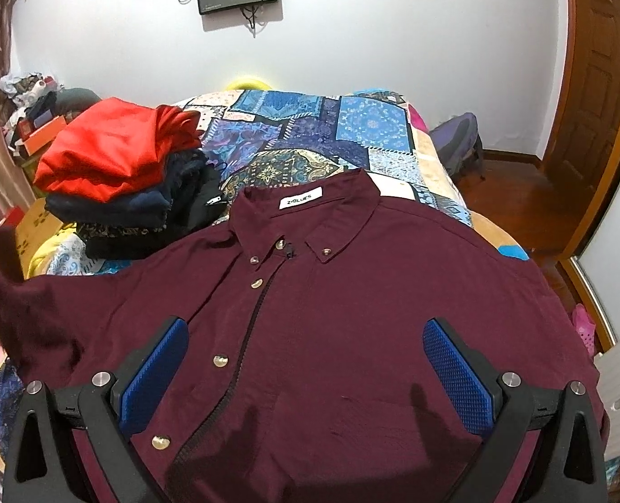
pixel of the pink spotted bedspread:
No pink spotted bedspread in view.
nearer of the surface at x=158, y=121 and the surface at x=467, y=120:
surface at x=158, y=121
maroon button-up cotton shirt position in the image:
x=335, y=305
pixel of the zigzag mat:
No zigzag mat in this image.
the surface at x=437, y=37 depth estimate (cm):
104
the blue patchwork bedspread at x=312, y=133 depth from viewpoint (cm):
63
